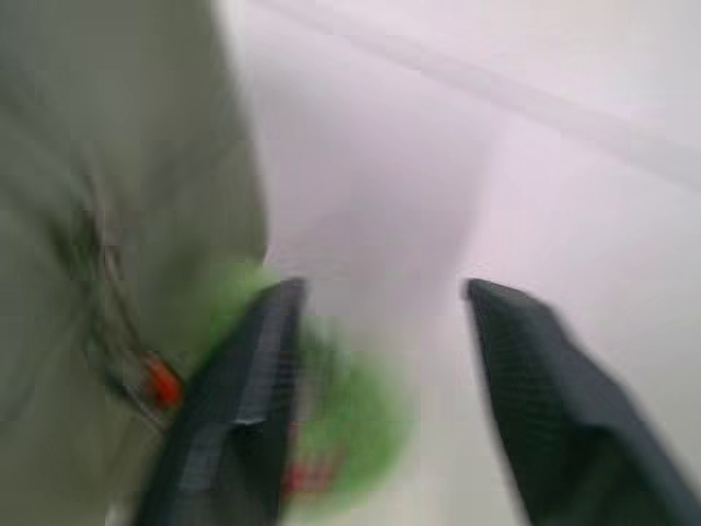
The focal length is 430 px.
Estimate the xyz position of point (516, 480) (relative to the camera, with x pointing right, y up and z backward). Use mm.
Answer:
(29, -37, -73)

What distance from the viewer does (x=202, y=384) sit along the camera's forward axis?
63mm

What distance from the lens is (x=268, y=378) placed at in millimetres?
66

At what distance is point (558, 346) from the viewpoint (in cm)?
6.9

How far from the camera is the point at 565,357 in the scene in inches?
2.63

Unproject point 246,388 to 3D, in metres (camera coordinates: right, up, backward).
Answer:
(-0.014, -0.018, -0.062)

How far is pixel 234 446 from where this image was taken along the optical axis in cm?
6.0

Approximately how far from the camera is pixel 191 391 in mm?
62

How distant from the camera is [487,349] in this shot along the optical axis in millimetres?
88

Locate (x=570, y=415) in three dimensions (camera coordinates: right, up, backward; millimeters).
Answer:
(31, -21, -60)

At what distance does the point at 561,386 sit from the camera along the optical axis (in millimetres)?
62

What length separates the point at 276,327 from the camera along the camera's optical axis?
7.6 cm
